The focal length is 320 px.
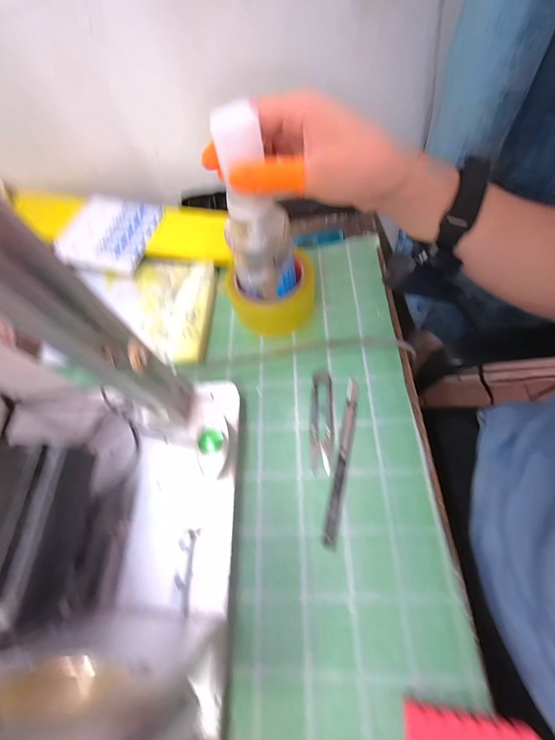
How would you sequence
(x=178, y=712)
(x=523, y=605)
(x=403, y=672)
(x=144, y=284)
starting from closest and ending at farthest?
(x=178, y=712)
(x=403, y=672)
(x=523, y=605)
(x=144, y=284)

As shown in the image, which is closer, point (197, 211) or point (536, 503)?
point (536, 503)

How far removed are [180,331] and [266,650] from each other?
309 mm

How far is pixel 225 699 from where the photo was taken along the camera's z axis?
229 millimetres

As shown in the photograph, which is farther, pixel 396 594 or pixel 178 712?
pixel 396 594

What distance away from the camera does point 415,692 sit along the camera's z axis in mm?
220

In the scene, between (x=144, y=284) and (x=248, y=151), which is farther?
(x=144, y=284)

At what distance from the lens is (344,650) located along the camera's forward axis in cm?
23.7

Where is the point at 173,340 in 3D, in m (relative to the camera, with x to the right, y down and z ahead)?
(-0.121, -0.035, 0.368)

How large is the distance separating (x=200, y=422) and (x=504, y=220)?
320 millimetres

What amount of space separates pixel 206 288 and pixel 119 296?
0.354 ft

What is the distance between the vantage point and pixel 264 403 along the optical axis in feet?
1.102

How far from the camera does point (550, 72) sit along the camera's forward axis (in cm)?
33.2

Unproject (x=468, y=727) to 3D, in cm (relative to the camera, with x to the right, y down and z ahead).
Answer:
(12.3, 23.1, 20.3)

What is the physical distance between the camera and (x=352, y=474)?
0.291 metres

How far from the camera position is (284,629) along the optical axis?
0.249m

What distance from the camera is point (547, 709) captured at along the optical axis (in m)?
0.265

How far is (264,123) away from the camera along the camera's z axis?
0.238 metres

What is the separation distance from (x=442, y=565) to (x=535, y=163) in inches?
18.94

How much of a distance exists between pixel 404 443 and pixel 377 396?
5.2 centimetres

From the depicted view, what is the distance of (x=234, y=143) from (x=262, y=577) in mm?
343

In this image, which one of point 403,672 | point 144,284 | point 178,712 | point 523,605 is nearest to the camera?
point 178,712

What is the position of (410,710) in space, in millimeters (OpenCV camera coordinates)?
(90, 230, 212)
